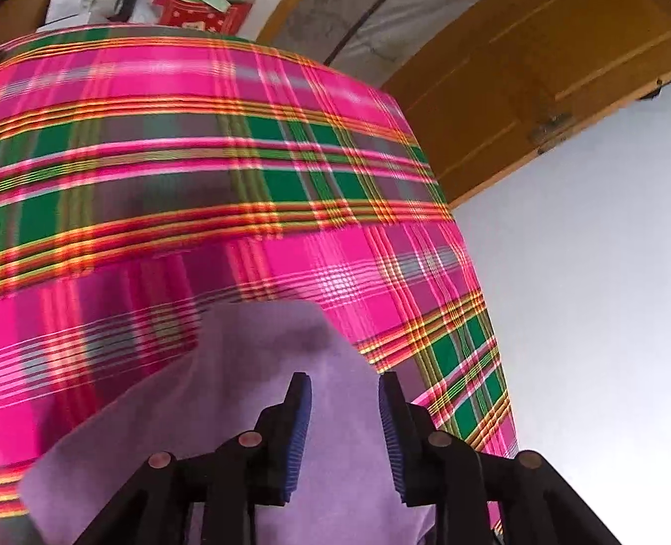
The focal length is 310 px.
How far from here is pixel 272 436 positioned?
8.0 centimetres

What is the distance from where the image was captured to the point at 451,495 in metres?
0.05

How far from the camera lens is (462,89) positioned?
3.681 feet

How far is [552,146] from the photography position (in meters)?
0.79

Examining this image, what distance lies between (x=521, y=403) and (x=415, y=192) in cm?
109.3

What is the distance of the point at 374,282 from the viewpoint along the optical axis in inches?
11.01

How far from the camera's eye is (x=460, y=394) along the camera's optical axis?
291mm

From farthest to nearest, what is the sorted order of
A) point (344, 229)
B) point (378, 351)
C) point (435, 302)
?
point (435, 302), point (344, 229), point (378, 351)

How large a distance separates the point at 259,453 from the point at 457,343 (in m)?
0.30

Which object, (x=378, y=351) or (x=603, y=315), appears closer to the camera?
(x=378, y=351)

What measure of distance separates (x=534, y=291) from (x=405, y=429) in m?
1.23

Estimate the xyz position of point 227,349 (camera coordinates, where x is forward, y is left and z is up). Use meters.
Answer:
(0.157, 0.060, -0.042)

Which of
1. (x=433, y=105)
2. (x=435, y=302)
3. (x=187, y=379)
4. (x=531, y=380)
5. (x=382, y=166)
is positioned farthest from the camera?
(x=433, y=105)

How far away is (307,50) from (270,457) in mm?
1826

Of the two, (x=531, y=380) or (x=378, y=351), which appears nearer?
(x=378, y=351)

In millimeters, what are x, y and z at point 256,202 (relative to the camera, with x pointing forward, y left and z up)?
(240, 65, 58)

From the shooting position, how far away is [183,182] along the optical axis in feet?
0.69

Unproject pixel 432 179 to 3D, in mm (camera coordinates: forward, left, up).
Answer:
(447, -151, 149)

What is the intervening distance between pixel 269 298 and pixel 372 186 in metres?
0.20

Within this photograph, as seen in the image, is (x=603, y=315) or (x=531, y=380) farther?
(x=531, y=380)

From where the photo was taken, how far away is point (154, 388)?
131 mm

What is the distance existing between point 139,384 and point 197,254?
98 mm

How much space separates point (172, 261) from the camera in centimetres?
18.3
